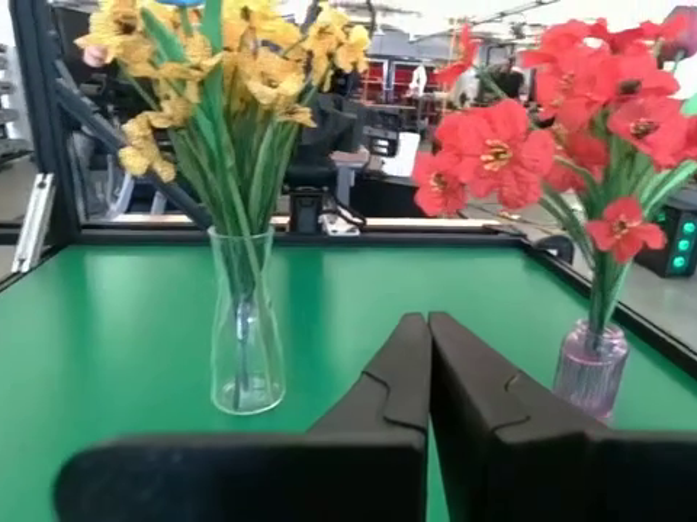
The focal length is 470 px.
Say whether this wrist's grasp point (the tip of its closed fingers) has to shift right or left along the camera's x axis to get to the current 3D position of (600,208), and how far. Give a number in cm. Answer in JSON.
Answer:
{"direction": "right", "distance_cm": 12.0}

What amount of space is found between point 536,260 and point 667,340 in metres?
0.27

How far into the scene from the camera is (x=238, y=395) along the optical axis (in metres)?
0.37

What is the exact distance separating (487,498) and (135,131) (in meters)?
0.27

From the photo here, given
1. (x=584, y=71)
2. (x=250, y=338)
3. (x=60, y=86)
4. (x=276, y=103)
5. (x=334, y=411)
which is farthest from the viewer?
(x=60, y=86)

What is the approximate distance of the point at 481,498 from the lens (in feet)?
0.22

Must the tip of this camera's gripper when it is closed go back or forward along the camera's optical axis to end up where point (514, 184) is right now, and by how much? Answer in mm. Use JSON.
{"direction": "forward", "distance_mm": 88}

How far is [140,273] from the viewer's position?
624 millimetres

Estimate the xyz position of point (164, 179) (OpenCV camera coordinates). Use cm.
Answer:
(-10.8, -4.9, 28.4)

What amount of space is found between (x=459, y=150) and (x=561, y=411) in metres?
0.16

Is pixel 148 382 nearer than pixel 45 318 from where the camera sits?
Yes

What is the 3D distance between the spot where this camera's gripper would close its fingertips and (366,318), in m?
0.42

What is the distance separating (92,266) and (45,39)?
301 mm

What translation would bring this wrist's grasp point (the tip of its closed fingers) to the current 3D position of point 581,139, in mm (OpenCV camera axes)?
(101, -79, 121)

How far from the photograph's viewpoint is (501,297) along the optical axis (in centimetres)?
59.6

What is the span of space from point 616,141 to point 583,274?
1.567ft

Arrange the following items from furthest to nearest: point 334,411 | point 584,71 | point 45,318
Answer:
point 45,318, point 584,71, point 334,411

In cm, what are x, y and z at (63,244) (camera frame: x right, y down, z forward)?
(-42.0, -2.5, 71.2)

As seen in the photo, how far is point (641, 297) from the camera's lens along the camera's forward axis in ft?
9.11

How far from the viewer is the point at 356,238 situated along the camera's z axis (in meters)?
0.77

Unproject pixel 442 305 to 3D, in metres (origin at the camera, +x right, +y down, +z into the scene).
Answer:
(0.114, 0.054, 0.570)

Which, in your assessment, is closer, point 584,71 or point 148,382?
point 584,71

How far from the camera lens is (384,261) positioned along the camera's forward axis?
70.1 cm

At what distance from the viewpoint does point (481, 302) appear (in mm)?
583

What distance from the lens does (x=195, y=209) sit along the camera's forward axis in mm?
735

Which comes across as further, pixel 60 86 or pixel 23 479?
pixel 60 86

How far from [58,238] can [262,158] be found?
55.0 cm
